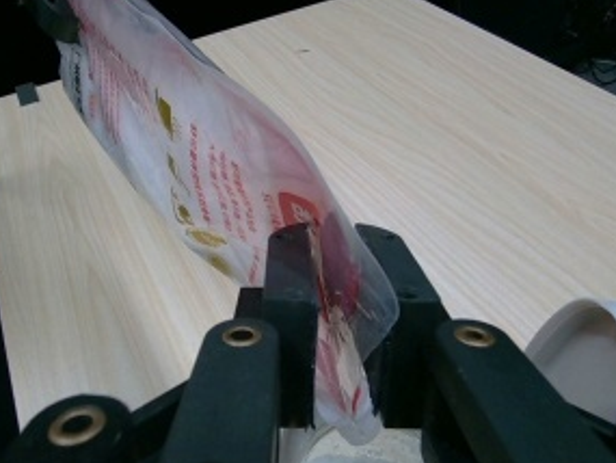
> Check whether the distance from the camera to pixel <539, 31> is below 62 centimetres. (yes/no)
no
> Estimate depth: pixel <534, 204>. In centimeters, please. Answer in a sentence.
It's 39.0 centimetres away.
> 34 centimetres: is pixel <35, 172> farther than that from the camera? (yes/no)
yes
